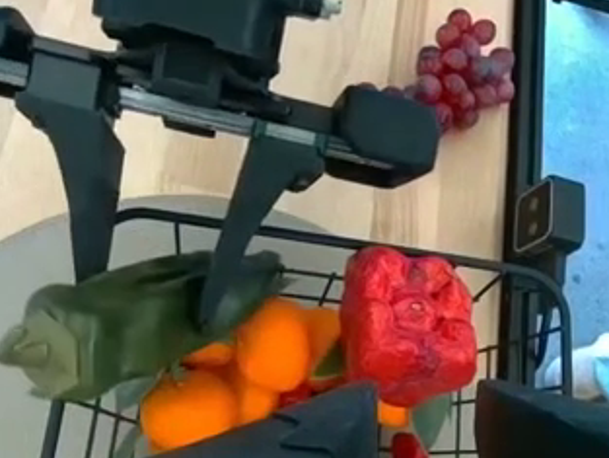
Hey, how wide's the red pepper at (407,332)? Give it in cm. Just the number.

5.7

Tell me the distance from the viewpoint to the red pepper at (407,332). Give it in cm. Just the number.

26.8

